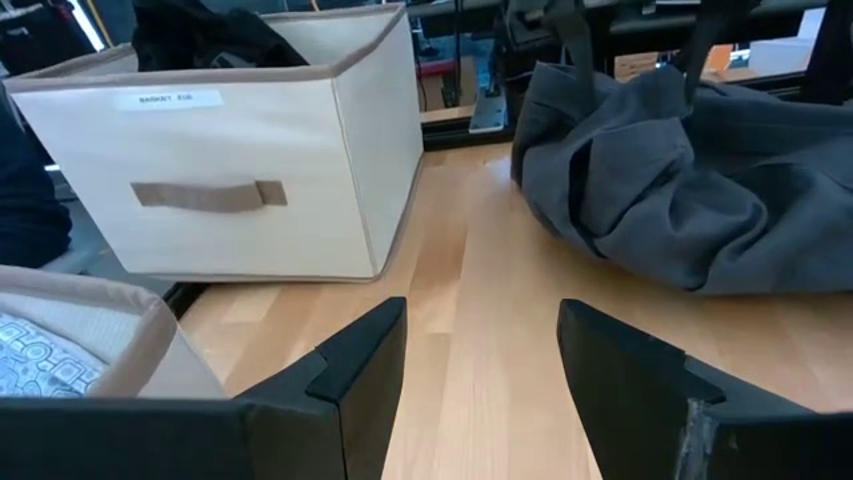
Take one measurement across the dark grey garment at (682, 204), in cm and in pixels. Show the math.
True size ≈ 14.0 cm
Endpoints: (681, 286), (685, 100)
Size in the image = √((685 - 681)² + (286 - 100)²) = 186 px
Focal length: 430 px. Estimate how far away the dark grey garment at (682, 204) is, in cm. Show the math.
Depth = focal length · true size / size in the image = 430 · 14.0 / 186 = 32.4 cm
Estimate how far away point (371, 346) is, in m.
0.077
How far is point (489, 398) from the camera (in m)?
0.309
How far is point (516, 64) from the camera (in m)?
0.562
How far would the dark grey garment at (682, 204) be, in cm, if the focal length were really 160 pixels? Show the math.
Depth = focal length · true size / size in the image = 160 · 14.0 / 186 = 12.0 cm
